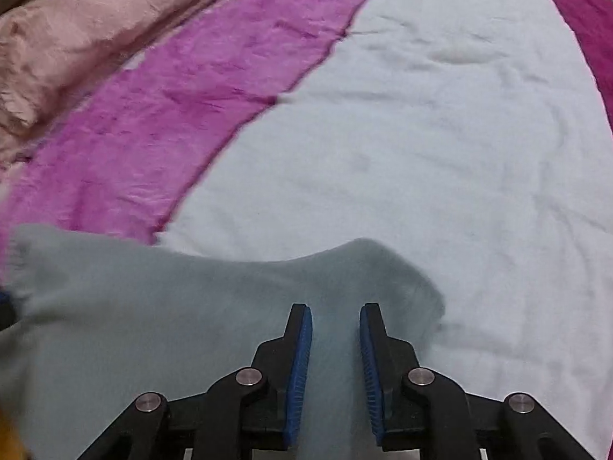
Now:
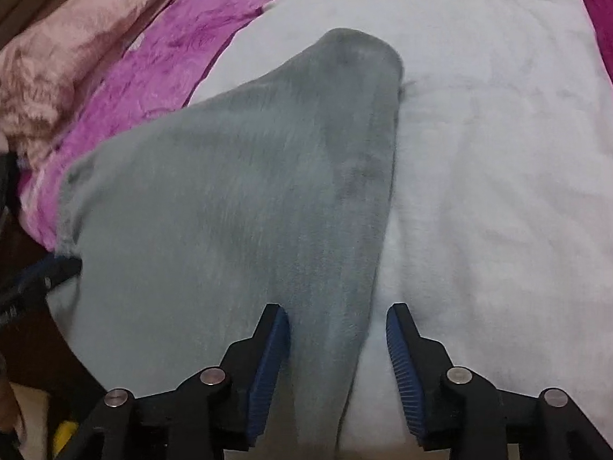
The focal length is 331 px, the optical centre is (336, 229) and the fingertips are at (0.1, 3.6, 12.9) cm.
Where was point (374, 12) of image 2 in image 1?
[409, 180]
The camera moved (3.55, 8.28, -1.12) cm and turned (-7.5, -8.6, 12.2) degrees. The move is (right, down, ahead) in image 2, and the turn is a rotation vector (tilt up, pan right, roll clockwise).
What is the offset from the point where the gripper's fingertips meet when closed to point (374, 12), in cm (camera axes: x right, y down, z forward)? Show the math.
In image 1: (409, 180)
Lens distortion: too large to triangulate
Estimated depth: about 18.5 cm
Right of the camera: about 2.5 cm
Down from the camera: about -14.4 cm
Offset = (right, down, depth) - fingertips = (2.5, -14.4, 18.5) - (0.1, 3.6, 12.9) = (2.4, -18.0, 5.6) cm
Is that point where the fingertips would close? no
